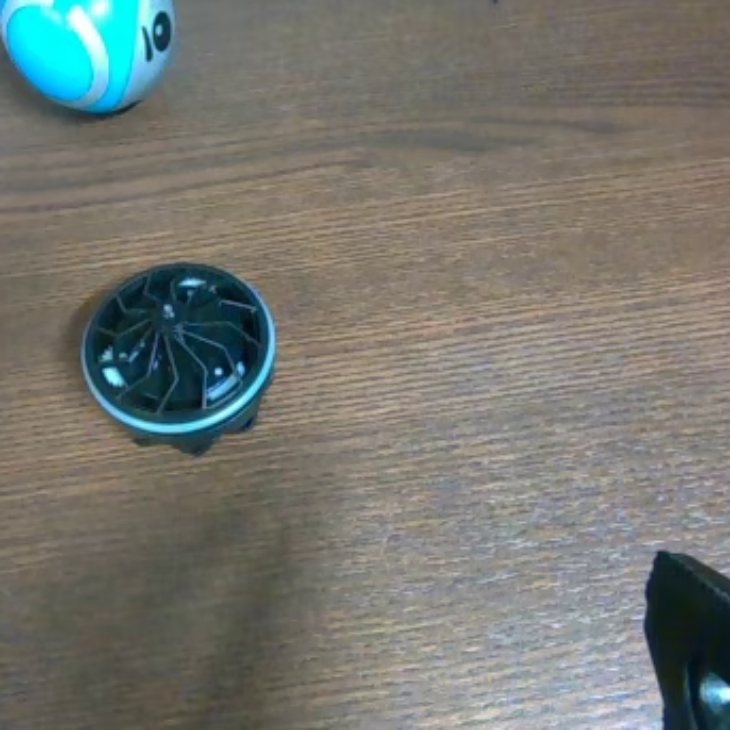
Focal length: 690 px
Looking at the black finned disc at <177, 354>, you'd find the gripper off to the right in this shot.
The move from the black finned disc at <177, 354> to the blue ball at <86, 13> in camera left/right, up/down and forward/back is 0.03 m left, 0.11 m up and 0.03 m forward.
